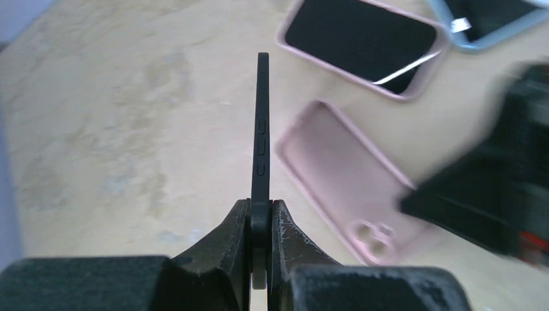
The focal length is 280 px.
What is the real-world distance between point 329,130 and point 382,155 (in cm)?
5.6

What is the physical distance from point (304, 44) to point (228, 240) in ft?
0.81

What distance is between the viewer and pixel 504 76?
9.05 inches

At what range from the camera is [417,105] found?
0.828ft

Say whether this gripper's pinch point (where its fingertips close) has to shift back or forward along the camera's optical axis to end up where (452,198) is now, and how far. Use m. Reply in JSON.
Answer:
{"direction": "forward", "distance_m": 0.033}

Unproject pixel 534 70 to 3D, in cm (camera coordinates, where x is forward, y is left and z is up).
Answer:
(13.8, -12.8, 4.4)

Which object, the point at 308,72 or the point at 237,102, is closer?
the point at 308,72

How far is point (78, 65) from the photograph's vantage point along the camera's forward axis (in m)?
0.43

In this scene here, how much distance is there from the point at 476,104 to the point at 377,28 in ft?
0.36

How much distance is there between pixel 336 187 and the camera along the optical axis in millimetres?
273

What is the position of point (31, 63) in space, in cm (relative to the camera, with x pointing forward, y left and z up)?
(47.5, 42.6, 16.2)

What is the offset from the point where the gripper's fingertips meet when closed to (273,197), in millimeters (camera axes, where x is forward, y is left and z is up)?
(148, -2, -17)

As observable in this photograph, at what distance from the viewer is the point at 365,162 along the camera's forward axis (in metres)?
0.27

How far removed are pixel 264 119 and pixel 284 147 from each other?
156 mm

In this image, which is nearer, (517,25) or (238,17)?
(517,25)

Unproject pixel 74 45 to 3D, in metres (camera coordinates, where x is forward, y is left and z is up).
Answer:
(0.438, 0.326, 0.180)

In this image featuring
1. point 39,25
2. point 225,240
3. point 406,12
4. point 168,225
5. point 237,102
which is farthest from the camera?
point 39,25

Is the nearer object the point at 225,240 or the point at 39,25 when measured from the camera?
the point at 225,240

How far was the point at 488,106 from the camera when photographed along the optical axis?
232 mm

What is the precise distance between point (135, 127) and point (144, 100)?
39 mm

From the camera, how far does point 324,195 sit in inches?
10.89

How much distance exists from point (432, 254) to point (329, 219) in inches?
3.67

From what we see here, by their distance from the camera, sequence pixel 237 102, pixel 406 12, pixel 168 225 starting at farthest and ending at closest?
pixel 168 225
pixel 237 102
pixel 406 12

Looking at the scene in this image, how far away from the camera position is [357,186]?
266 mm

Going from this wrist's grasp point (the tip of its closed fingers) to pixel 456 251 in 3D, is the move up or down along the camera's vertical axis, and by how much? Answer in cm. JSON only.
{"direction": "down", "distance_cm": 5.3}

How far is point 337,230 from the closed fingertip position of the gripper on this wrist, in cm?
14.4

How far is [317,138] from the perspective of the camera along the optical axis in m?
0.28
